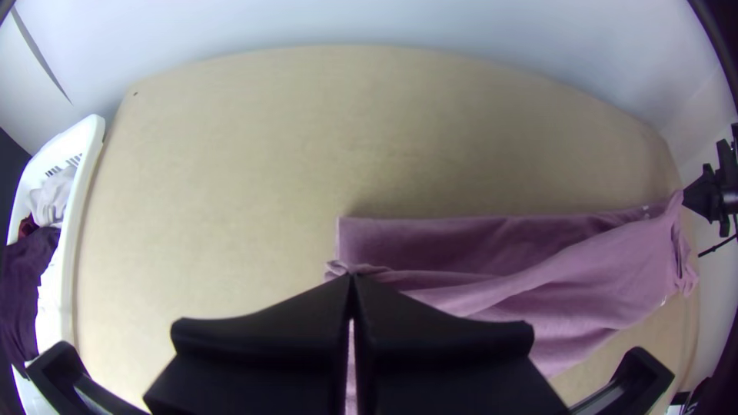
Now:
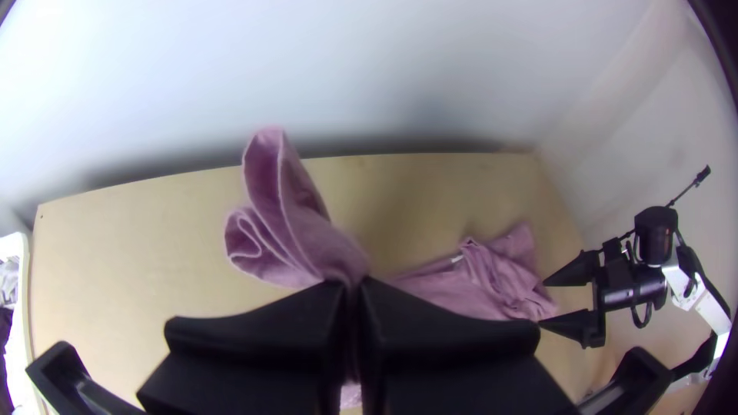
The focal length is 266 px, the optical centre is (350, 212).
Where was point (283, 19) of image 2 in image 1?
out of view
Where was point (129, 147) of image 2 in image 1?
[286, 23]
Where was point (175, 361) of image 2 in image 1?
on the gripper
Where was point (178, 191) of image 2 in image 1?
[389, 62]
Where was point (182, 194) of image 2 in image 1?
[396, 66]
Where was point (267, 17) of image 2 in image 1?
out of view
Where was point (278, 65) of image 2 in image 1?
out of view
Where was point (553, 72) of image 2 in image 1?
out of view
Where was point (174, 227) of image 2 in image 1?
[394, 98]
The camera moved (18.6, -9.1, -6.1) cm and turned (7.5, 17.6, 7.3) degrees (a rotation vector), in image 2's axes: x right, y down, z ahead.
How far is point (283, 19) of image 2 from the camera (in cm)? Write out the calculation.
Match in image 1: out of view, so can't triangulate
Depth ≈ 27.7 cm
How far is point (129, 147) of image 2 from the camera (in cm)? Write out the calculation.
Match in image 1: (286, 23)
Lens distortion: too large to triangulate
Depth ≈ 34.1 cm
